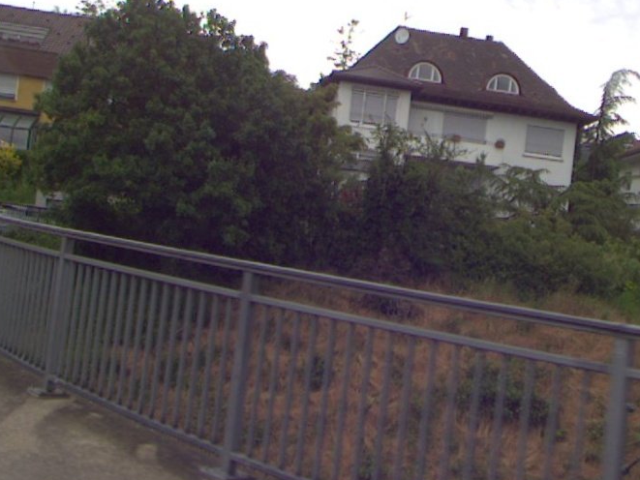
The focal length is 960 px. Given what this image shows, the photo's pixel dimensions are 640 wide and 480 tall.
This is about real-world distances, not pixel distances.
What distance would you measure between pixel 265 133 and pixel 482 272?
1036 cm

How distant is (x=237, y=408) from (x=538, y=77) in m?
37.9

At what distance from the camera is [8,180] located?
48.8 metres

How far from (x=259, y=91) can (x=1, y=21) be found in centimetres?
3189

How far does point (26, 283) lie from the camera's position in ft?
26.0

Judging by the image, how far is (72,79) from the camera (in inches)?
1161

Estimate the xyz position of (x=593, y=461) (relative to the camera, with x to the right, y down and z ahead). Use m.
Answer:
(8.14, 6.33, 27.98)

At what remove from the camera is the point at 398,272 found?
3315 centimetres

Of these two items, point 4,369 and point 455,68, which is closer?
point 4,369

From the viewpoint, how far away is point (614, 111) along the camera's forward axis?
57.9 metres

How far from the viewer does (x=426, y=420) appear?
1122 inches

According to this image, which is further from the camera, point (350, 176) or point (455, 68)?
point (455, 68)

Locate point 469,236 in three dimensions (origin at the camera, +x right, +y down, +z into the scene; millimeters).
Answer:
(5492, -114, 34878)

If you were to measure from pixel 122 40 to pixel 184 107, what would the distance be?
10.1 feet

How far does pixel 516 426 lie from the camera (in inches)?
1133

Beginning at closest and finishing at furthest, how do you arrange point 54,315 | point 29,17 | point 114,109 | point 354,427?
point 54,315 → point 354,427 → point 114,109 → point 29,17

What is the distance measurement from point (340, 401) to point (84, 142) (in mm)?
10534

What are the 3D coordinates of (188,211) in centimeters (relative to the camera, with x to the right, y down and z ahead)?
(-382, -80, 2819)

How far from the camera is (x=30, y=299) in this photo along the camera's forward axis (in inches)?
306

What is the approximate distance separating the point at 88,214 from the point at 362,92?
26890 millimetres

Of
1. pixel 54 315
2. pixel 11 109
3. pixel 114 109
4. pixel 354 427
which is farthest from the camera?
pixel 11 109

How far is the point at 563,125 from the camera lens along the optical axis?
186 ft

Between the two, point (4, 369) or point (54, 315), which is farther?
point (4, 369)
